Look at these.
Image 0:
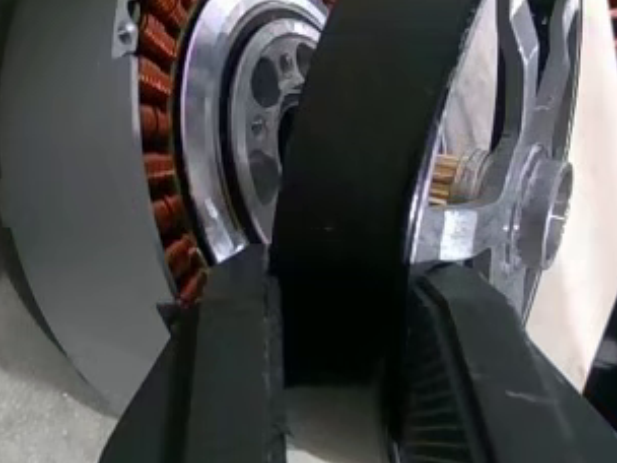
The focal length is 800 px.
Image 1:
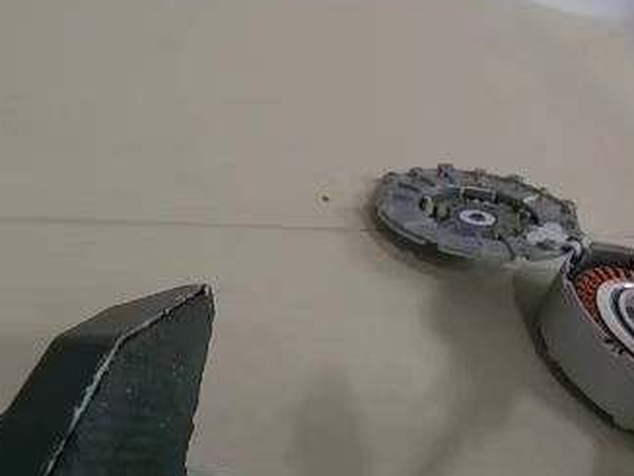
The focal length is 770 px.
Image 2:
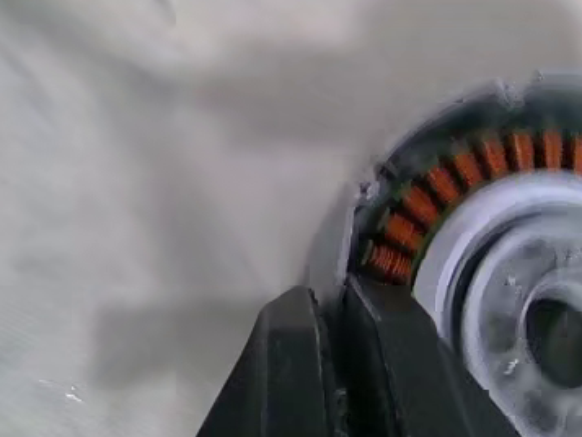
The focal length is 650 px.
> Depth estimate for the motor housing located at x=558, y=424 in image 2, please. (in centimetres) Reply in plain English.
By my estimate, the motor housing located at x=558, y=424 in image 2 is 10.3cm from the camera.
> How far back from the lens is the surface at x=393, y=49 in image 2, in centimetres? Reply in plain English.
The surface at x=393, y=49 in image 2 appears at a camera distance of 14.5cm.
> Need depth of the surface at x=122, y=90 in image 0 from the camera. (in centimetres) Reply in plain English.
Seen from the camera, the surface at x=122, y=90 in image 0 lies at a depth of 11.2cm.
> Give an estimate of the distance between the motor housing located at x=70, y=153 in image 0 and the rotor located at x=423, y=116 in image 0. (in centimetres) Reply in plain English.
The distance separating the motor housing located at x=70, y=153 in image 0 and the rotor located at x=423, y=116 in image 0 is roughly 5.7cm.
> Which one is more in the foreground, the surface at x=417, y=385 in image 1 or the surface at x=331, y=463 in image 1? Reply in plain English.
Looking at the surface at x=417, y=385 in image 1 and the surface at x=331, y=463 in image 1, the camera sits closer to the surface at x=331, y=463 in image 1.
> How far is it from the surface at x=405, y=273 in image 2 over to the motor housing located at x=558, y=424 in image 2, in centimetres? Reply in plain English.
Measured point to point, the surface at x=405, y=273 in image 2 and the motor housing located at x=558, y=424 in image 2 are 3.5cm apart.
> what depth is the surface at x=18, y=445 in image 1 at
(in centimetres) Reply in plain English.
Measured from the camera, the surface at x=18, y=445 in image 1 is 6.6cm away.
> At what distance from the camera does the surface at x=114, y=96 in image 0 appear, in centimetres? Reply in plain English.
Seen from the camera, the surface at x=114, y=96 in image 0 lies at a depth of 11.3cm.
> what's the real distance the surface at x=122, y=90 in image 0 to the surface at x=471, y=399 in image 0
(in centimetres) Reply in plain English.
The distance separating the surface at x=122, y=90 in image 0 and the surface at x=471, y=399 in image 0 is roughly 6.8cm.
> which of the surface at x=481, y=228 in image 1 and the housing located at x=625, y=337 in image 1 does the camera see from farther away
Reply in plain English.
Out of the surface at x=481, y=228 in image 1 and the housing located at x=625, y=337 in image 1, the one further from the camera is the surface at x=481, y=228 in image 1.
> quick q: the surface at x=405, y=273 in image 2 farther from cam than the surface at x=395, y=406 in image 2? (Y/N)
Y
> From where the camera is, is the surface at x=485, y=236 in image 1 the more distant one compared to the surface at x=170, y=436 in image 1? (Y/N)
Y
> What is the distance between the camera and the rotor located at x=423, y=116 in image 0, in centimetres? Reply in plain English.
From where the picture was taken, the rotor located at x=423, y=116 in image 0 is about 8.8cm away.
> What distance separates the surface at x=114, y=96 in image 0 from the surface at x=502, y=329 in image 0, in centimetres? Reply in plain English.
The estimated distance from the surface at x=502, y=329 in image 0 to the surface at x=114, y=96 in image 0 is 6.5cm.
